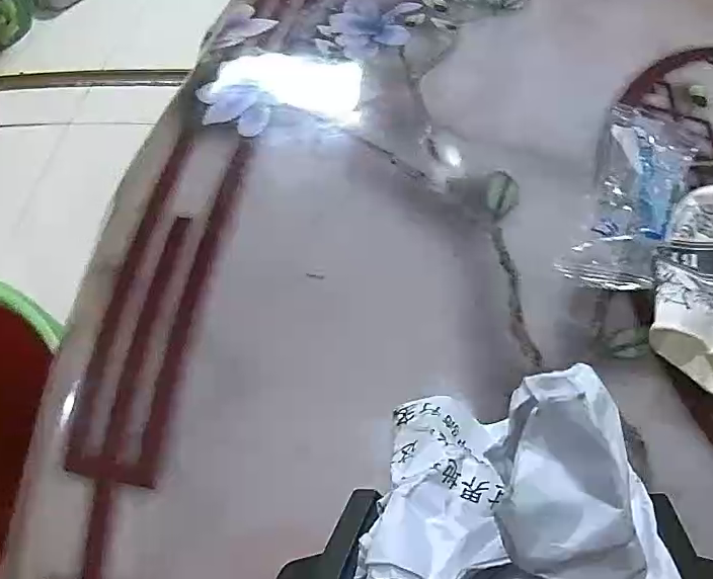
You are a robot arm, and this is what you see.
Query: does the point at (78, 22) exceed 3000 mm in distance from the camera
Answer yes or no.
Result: no
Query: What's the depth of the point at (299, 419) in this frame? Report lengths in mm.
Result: 234 mm
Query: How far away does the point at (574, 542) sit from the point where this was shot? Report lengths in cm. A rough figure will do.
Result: 8 cm
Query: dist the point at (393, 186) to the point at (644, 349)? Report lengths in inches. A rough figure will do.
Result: 6 in
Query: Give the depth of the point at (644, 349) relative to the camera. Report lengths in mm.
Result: 253 mm
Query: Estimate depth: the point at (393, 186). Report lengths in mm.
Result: 296 mm
